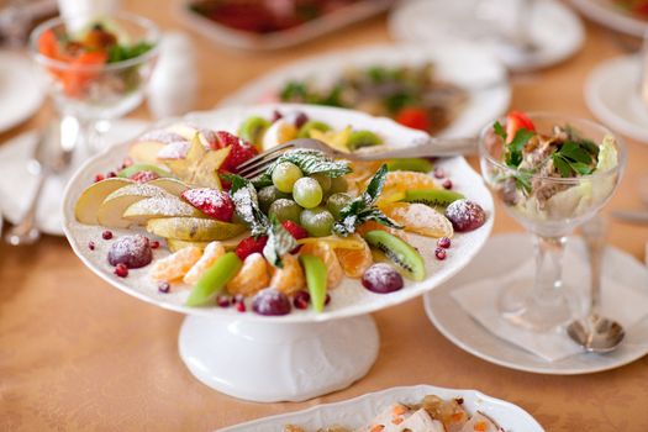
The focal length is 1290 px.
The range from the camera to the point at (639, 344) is 0.911 m.
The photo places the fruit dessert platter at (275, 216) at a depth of 0.839 m.
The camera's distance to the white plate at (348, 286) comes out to 0.819 m.
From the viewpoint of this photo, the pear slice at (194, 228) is 0.831 m away.
